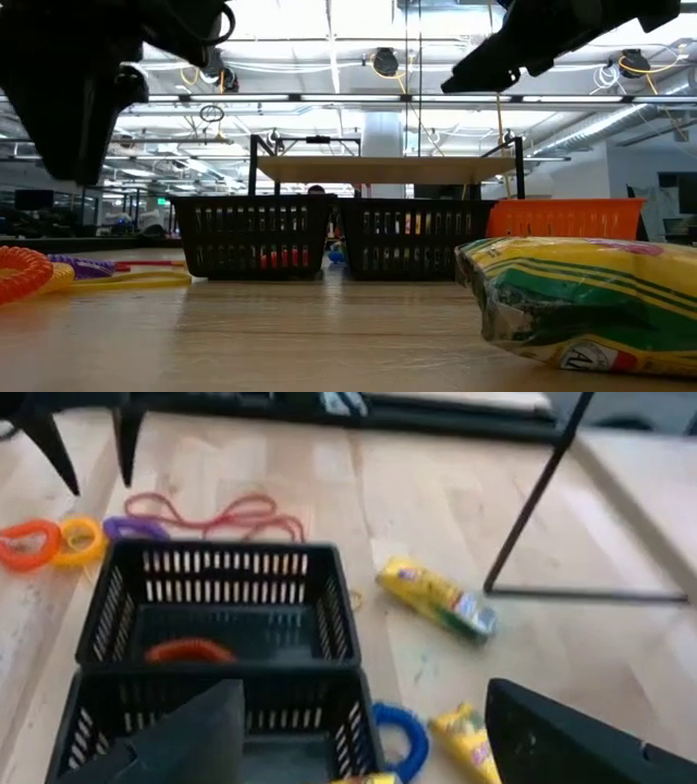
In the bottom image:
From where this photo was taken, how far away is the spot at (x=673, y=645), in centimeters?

43.2 cm.

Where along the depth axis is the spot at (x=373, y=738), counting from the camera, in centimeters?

25.3 cm.

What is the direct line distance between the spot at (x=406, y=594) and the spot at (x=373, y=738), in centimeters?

16.4 cm.

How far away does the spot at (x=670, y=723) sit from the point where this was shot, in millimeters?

369 mm.

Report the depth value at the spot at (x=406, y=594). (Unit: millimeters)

398 mm.

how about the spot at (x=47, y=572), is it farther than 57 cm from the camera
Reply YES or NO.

NO.

